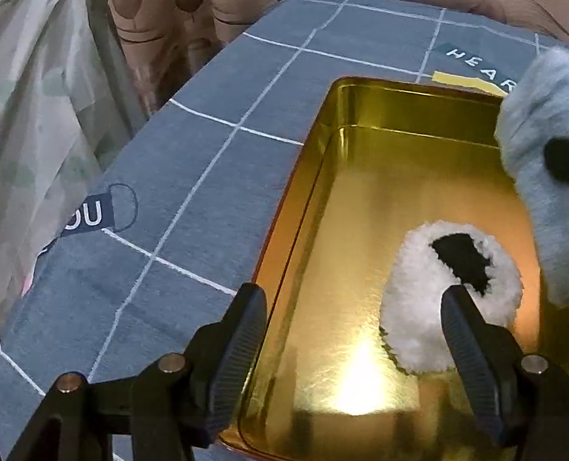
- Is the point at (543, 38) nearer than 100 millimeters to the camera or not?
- no
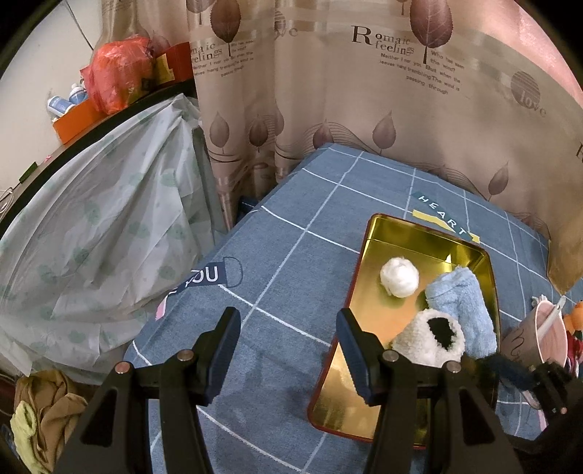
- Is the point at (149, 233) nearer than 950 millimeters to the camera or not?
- yes
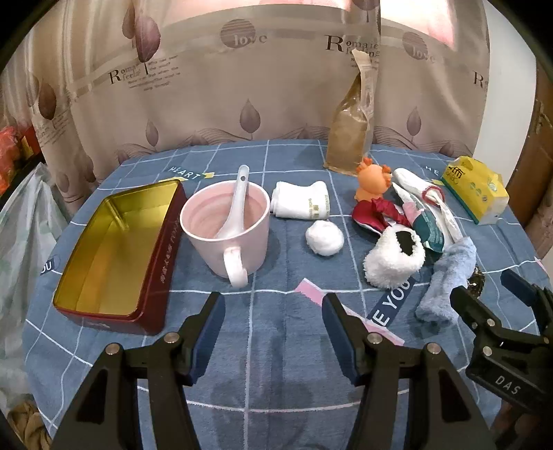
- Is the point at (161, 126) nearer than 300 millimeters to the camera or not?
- no
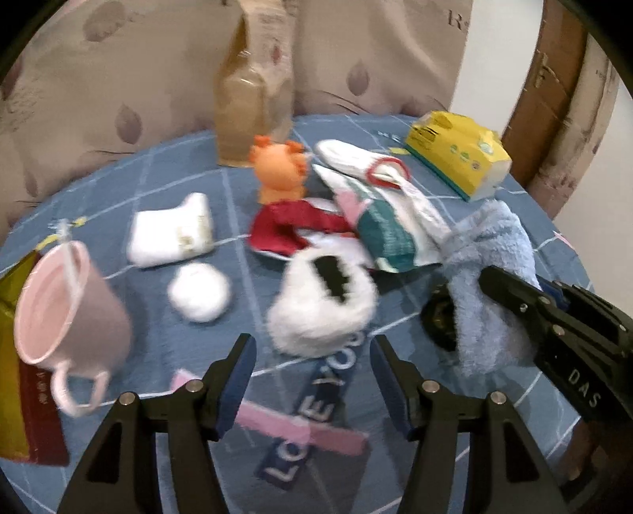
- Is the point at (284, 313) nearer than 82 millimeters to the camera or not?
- no
